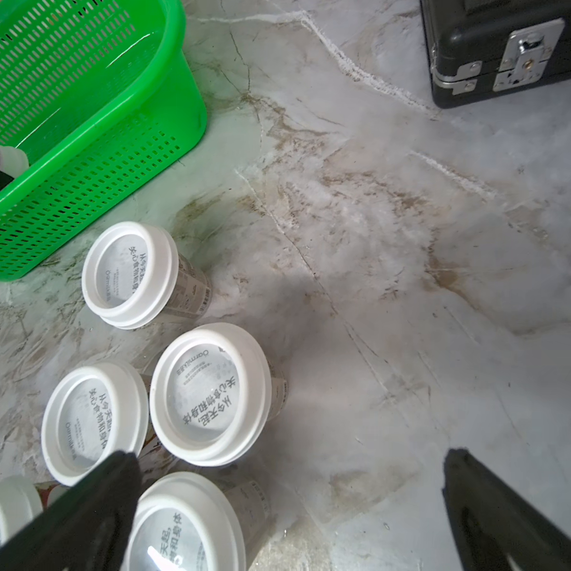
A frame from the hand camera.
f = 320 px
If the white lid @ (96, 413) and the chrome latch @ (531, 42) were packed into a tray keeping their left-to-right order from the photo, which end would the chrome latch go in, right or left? Right
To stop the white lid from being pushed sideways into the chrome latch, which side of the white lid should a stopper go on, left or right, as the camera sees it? Right
